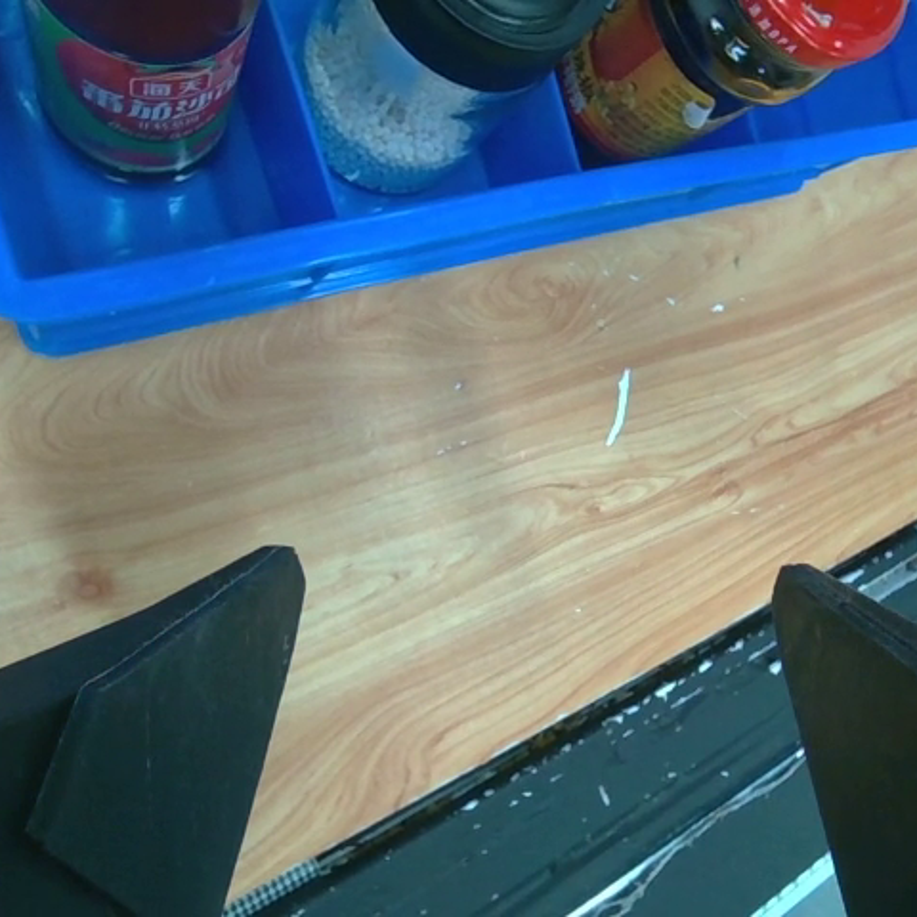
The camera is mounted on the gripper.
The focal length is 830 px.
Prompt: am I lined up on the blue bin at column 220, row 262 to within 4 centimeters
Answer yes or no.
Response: no

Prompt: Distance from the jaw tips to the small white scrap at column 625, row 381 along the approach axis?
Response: about 17.2 centimeters

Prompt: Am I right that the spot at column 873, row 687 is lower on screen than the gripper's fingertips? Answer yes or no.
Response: yes

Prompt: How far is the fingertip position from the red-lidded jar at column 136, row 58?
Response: about 14.5 centimeters

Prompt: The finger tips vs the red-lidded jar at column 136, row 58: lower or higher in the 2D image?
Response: lower

